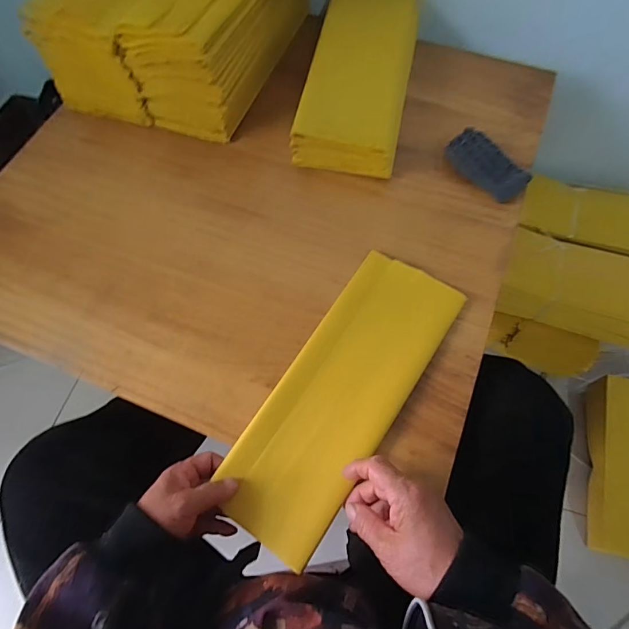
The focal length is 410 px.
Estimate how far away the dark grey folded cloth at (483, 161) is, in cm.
52.5
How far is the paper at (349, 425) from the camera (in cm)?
41.7
